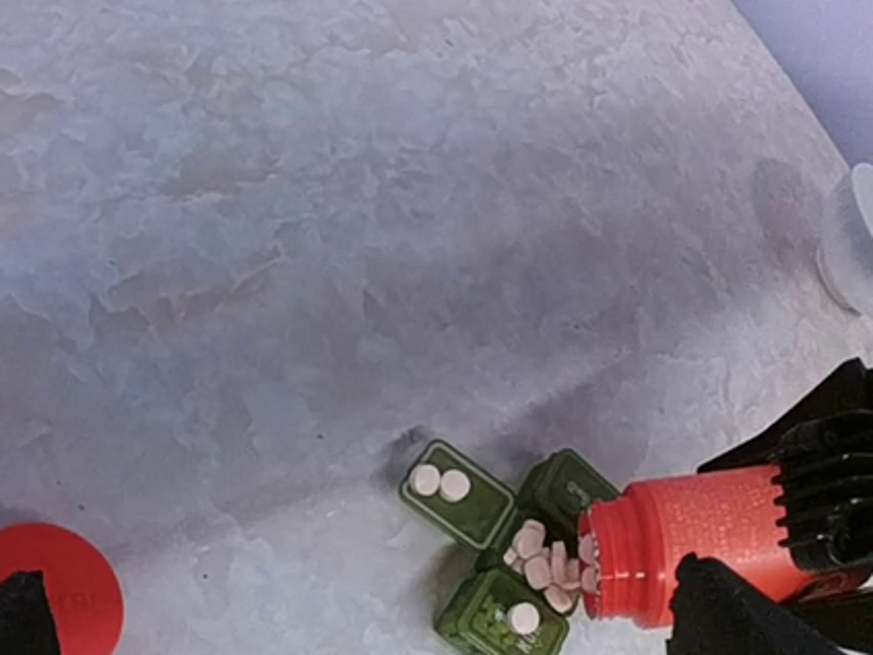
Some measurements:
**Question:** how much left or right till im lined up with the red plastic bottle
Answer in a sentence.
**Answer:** To be in line with the red plastic bottle, the fingertips should slide 4.4 inches to the right.

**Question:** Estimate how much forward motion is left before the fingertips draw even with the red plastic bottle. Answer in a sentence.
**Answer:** The forward offset of the red plastic bottle from the gripper's fingertips along the gripper's pointing direction is 3.1 inches.

